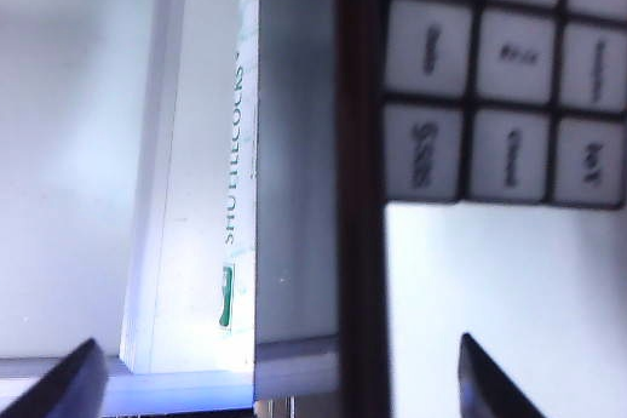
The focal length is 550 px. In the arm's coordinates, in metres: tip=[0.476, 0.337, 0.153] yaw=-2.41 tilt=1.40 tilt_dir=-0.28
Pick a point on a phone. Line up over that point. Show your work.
Phone: pixel (360, 144)
Going straight down, the gripper lands at: (623, 358)
Gap right in the image ≈ 0.025 m, after correcting for the viewing angle (in raw pixels, the point is left of the landing spot)
Gap up in the image ≈ 0.028 m
Image right, in the arm's axes = (cos(yaw), sin(yaw)) = (cos(-2.41), sin(-2.41)) = (-0.744, -0.668)
Image up, in the arm's axes = (-sin(yaw), cos(yaw)) = (0.668, -0.744)
Move = gap right · image right + gap up · image up = 0.025 · (-0.744, -0.668) + 0.028 · (0.668, -0.744) = (0.000, -0.038) m
Target = tip + move = (0.476, 0.337) + (0.000, -0.038) = (0.476, 0.299) m
Distance to move = √(0.000² + (-0.038)²) = 0.038 m
Lined up before moving (within 0.02 m)? 0.038 ≥ 0.02, so no
